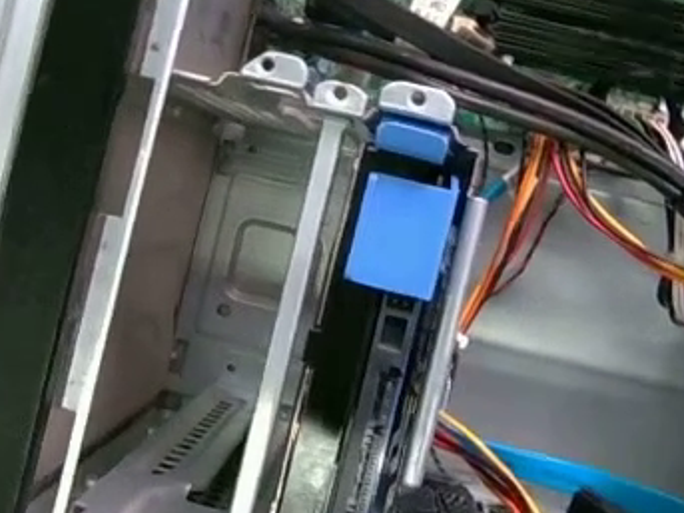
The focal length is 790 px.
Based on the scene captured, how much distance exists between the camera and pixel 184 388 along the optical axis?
35.0 cm

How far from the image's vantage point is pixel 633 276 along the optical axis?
0.334m

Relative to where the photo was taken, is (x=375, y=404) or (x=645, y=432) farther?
(x=645, y=432)

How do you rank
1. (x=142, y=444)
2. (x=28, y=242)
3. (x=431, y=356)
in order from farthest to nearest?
(x=142, y=444) → (x=431, y=356) → (x=28, y=242)

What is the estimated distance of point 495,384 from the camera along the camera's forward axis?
13.44 inches

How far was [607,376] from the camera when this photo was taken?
1.105 feet

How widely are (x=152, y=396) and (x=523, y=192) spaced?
15.7 cm

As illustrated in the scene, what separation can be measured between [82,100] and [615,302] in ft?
0.802

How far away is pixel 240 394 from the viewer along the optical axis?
342 mm

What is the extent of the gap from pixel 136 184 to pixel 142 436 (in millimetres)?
133

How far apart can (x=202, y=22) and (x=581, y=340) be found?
202 millimetres

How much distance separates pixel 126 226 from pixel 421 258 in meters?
0.067

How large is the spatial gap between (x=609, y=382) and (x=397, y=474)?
0.172m

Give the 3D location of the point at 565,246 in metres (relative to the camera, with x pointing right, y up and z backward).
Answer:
(0.096, 0.004, -0.336)

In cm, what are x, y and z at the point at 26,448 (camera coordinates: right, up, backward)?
(-6.8, -4.1, -17.7)

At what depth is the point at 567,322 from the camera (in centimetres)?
33.7

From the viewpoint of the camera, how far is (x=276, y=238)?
1.129 feet

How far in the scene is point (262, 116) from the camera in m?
0.272

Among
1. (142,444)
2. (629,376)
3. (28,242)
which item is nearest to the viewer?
(28,242)

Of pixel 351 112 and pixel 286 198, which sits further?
pixel 286 198

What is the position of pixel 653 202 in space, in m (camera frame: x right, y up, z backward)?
(0.132, 0.023, -0.326)

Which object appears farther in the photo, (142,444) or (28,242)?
(142,444)

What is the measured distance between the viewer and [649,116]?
291mm
